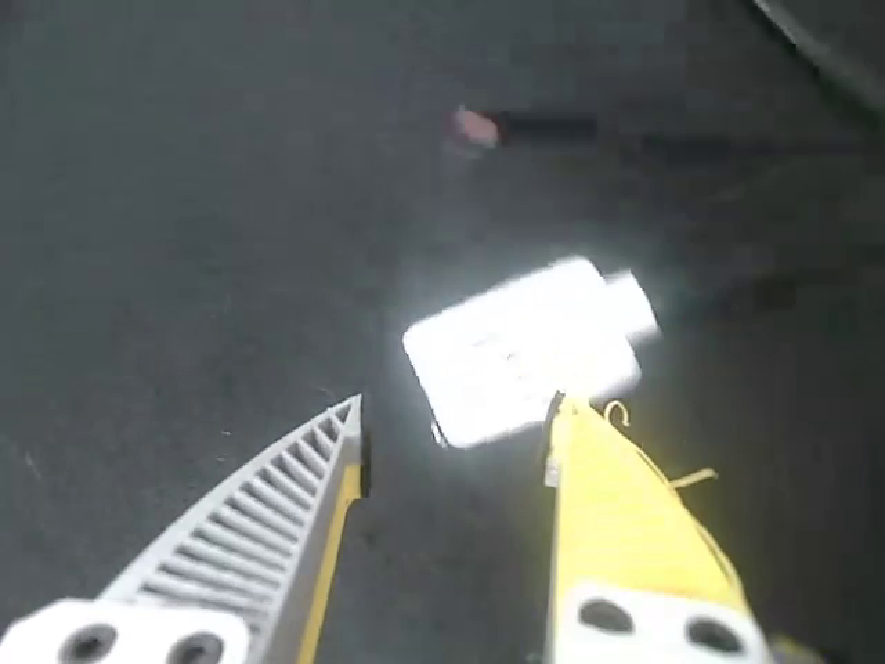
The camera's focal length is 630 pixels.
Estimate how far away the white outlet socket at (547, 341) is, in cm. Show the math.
Physical size ≈ 6.1 cm
Edge pixels: (423, 389), (649, 303)
Size in pixels = √((649 - 423)² + (389 - 303)²) = 242 px
Depth = focal length · physical size / size in pixels = 630 · 6.1 / 242 = 15.9 cm
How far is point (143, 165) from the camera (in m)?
0.17
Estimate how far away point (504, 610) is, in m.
0.17
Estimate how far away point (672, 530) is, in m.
0.09
